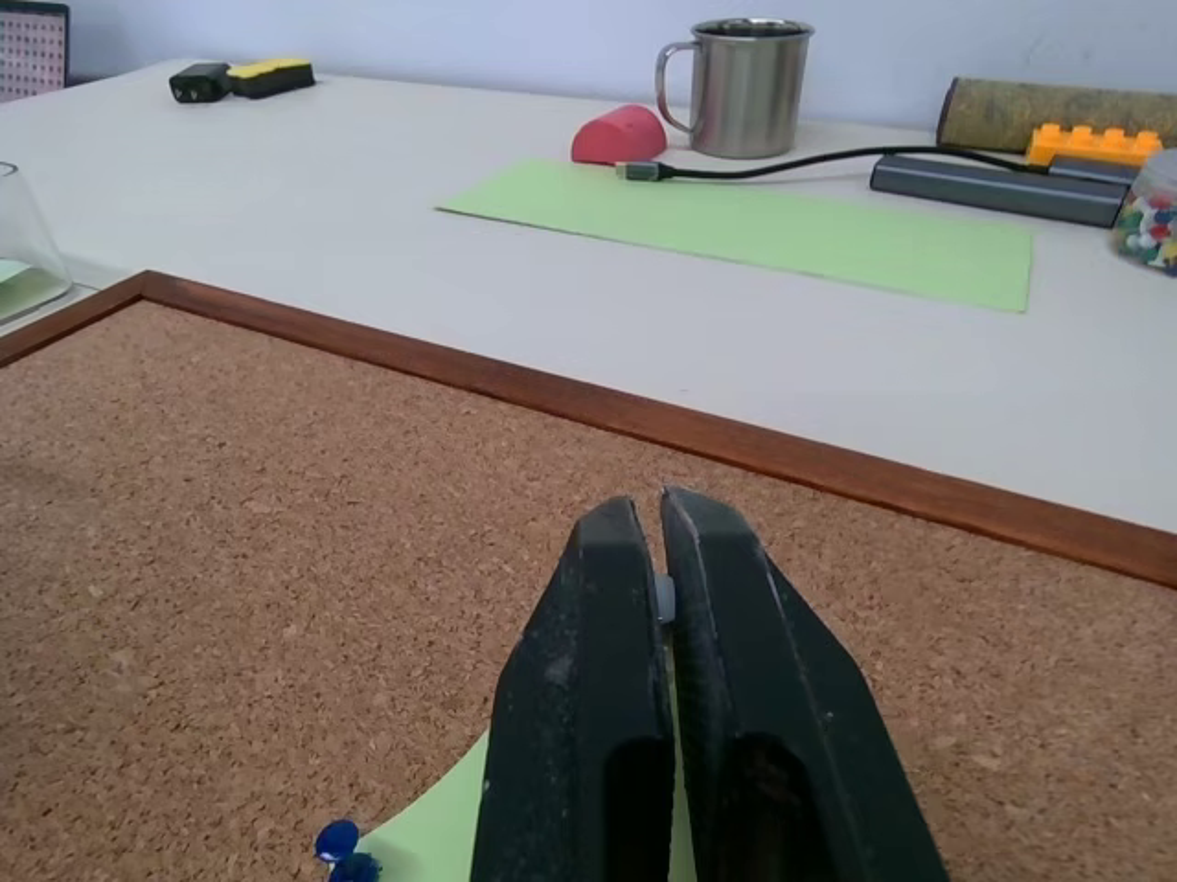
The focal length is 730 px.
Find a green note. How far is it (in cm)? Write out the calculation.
Location: (879, 239)
Edge pixels: (491, 179), (1028, 268)
Size in pixels = √((1028 - 491)² + (268 - 179)²) = 544 px
Actual size ≈ 28.8 cm
Depth = focal length · actual size / size in pixels = 730 · 28.8 / 544 = 38.6 cm
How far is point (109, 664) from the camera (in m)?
0.15
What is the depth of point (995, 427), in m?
0.23
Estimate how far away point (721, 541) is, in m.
0.08
